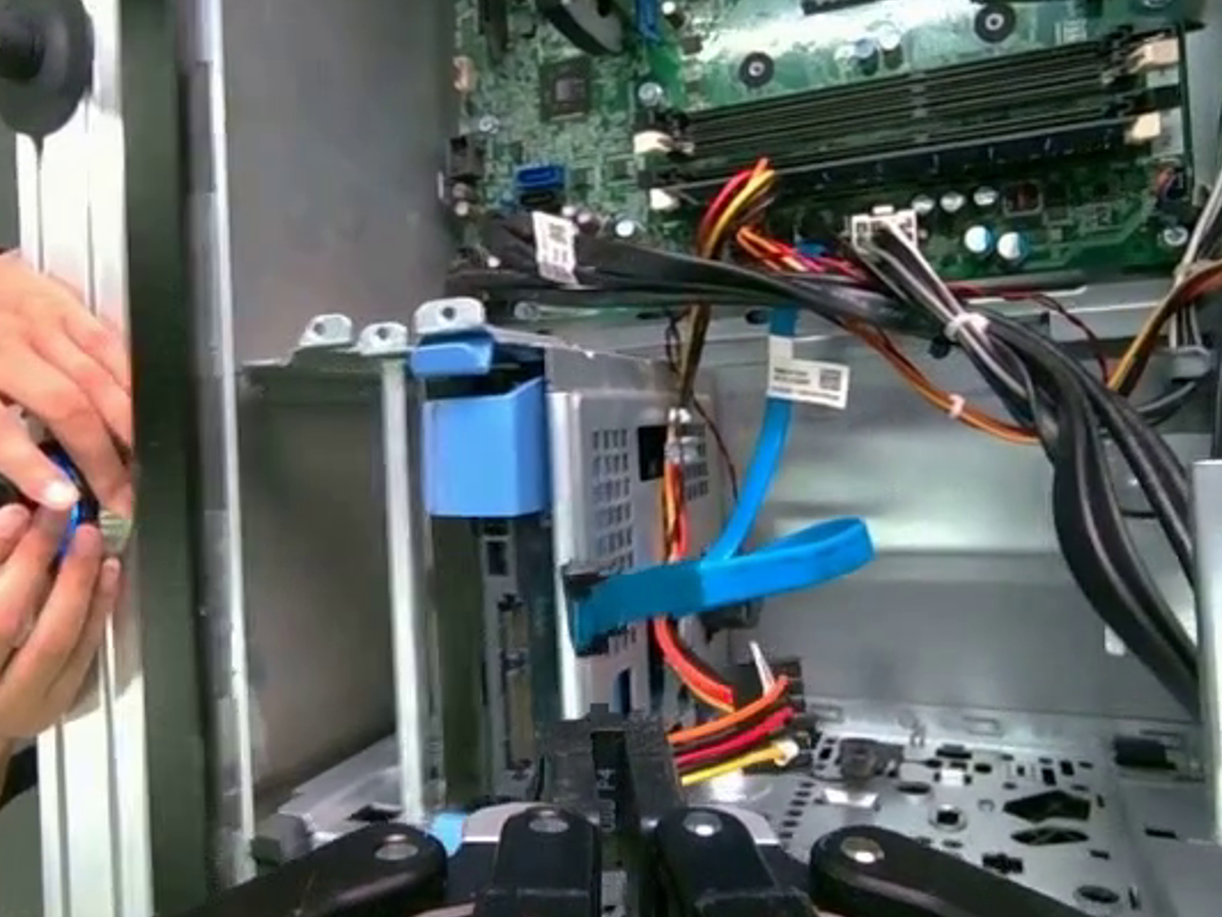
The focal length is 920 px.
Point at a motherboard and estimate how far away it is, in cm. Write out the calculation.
Pixel: (933, 24)
Endpoints: (456, 55), (1182, 60)
Size in pixels = sqrt((1182 - 456)^2 + (60 - 55)^2) = 726 px
True size: about 24.4 cm
Depth = focal length * true size / size in pixels = 920 * 24.4 / 726 = 30.9 cm
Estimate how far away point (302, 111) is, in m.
0.279
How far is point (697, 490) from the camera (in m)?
0.292
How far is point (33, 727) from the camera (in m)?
0.449
